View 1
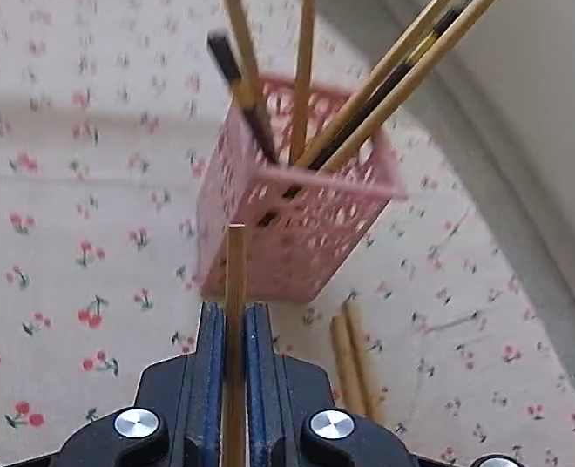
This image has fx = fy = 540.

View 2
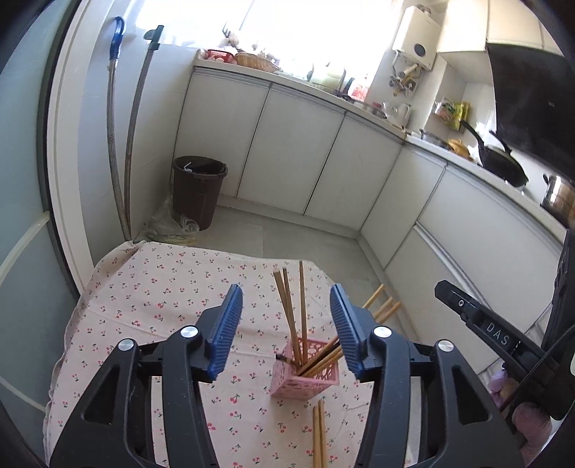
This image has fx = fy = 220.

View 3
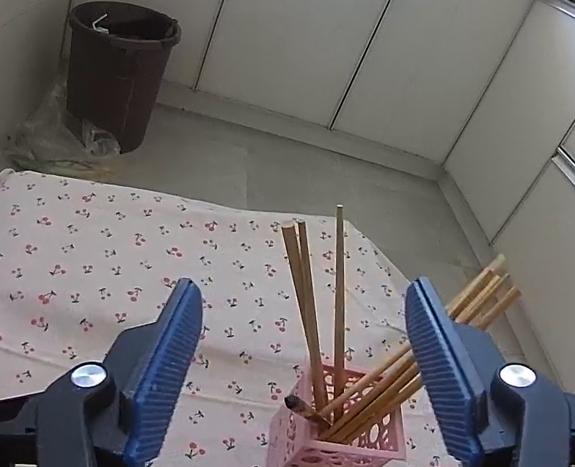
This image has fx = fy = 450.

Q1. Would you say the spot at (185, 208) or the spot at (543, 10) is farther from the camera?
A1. the spot at (543, 10)

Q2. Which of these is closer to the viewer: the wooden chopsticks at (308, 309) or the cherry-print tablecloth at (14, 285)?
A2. the wooden chopsticks

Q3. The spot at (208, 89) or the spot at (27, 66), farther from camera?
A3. the spot at (208, 89)

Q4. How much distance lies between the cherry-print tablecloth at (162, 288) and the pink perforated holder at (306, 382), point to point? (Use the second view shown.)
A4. 0.326 metres

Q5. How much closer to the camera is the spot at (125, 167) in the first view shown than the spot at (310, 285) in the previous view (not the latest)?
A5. 0.230 metres

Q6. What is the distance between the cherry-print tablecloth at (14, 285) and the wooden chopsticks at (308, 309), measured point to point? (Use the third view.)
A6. 0.294 metres

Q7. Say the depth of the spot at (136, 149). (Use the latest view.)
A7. 1.052 metres

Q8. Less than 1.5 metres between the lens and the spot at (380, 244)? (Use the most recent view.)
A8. yes

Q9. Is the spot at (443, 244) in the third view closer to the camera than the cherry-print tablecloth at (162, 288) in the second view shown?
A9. no

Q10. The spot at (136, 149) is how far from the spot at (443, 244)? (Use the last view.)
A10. 0.858 metres

